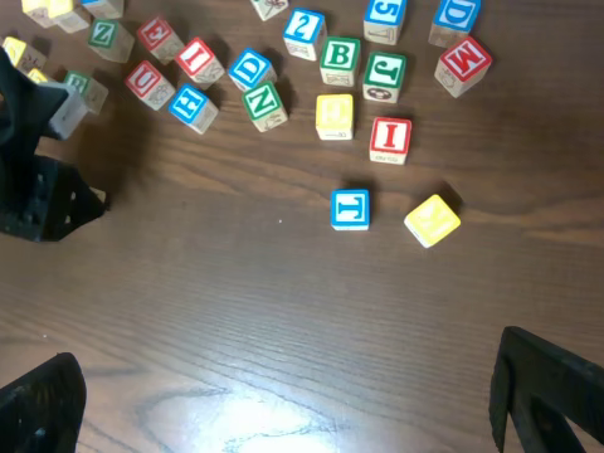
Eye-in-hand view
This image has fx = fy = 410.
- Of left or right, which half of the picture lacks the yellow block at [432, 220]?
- left
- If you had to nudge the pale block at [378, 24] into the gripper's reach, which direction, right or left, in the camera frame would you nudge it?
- left
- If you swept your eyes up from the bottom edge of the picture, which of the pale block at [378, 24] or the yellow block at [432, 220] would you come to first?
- the yellow block
